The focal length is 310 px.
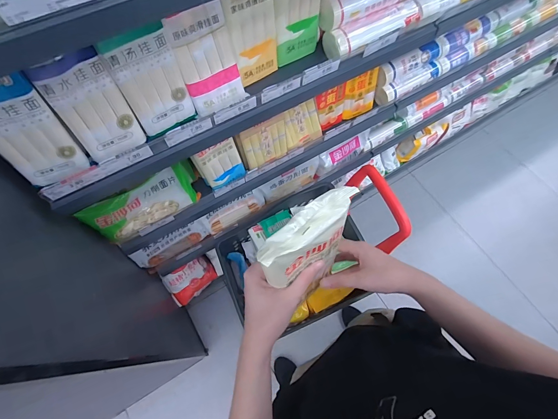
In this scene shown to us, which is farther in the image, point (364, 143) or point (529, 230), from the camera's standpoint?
point (529, 230)

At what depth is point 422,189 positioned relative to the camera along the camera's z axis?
182.1 centimetres

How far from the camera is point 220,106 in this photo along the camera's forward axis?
67.1cm

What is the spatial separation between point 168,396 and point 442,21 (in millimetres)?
1772

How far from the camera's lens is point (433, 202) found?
180.2 cm

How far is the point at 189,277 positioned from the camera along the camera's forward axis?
4.444 feet

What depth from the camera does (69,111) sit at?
0.522 meters

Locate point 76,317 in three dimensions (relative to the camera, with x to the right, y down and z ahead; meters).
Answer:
(-0.365, 0.193, 0.567)

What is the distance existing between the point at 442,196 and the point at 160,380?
1.737 metres

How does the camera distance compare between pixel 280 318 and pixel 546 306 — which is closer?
pixel 280 318

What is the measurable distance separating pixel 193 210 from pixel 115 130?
0.499 meters

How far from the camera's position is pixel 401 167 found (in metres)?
1.838

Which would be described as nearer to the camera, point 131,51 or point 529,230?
point 131,51

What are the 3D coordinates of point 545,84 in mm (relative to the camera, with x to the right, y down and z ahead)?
(1789, -842, 2085)

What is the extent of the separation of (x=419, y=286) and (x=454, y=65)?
1.061m

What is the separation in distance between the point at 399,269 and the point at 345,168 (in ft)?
3.169

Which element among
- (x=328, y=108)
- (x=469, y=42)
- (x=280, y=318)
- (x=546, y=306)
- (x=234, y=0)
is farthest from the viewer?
(x=546, y=306)

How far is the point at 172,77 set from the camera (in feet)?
1.911

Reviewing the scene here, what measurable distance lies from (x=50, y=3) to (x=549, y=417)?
634 millimetres

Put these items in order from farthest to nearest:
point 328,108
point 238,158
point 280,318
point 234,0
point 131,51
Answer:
point 328,108 → point 238,158 → point 234,0 → point 131,51 → point 280,318

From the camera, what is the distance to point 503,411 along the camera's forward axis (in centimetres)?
29.1

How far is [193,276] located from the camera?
4.480ft

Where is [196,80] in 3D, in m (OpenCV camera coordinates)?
(-0.165, -0.258, 0.616)
